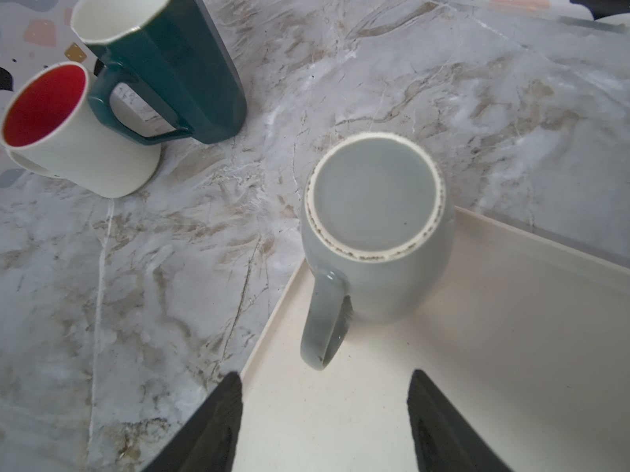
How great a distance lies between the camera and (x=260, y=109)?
0.896 ft

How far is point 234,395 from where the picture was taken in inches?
3.46

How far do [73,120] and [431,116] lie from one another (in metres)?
0.278

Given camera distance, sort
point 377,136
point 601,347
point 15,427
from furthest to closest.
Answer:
point 15,427 > point 601,347 > point 377,136

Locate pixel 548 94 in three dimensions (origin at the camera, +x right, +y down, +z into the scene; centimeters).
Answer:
(18.6, -10.5, 20.2)

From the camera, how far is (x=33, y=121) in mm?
234

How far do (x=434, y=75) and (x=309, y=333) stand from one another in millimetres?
235

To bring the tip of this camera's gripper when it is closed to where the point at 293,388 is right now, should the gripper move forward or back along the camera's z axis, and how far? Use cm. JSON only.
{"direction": "forward", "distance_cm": 8.4}

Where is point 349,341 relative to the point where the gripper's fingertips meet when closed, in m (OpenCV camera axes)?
(0.019, 0.017, 0.085)

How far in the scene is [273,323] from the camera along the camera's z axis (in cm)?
19.3

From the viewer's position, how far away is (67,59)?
1.198ft

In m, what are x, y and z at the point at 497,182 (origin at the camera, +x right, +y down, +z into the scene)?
(0.135, -0.037, 0.190)

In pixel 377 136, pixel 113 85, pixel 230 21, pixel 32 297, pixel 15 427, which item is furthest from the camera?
pixel 230 21

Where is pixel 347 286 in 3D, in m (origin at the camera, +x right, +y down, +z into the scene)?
(0.013, 0.019, 0.106)

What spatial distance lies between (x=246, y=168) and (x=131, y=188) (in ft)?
0.386

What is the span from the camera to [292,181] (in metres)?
0.235

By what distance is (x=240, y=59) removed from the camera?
1.005 ft

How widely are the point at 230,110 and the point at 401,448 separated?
26.5 centimetres

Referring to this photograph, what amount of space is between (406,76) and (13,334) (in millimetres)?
430

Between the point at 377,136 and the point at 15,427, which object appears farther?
the point at 15,427

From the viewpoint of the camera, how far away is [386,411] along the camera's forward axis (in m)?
0.162

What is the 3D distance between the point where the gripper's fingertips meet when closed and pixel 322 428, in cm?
9.6

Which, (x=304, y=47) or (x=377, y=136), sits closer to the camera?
(x=377, y=136)

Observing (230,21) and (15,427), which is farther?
(230,21)

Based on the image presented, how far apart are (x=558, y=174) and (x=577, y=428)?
5.84 inches

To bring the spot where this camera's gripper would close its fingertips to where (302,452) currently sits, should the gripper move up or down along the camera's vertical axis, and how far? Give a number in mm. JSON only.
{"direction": "down", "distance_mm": 76}

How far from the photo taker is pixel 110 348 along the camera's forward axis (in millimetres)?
228
